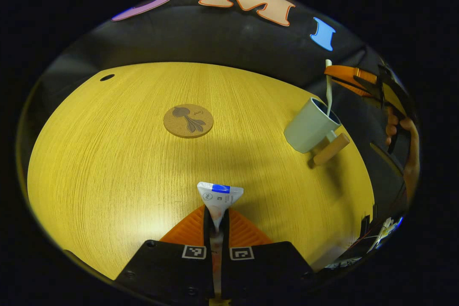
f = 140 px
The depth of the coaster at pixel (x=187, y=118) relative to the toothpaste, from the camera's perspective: farther.
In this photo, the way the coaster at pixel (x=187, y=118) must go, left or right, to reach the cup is right.
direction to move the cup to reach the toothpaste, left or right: left
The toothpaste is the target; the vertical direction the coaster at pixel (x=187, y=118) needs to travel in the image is down.
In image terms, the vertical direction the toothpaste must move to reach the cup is up.
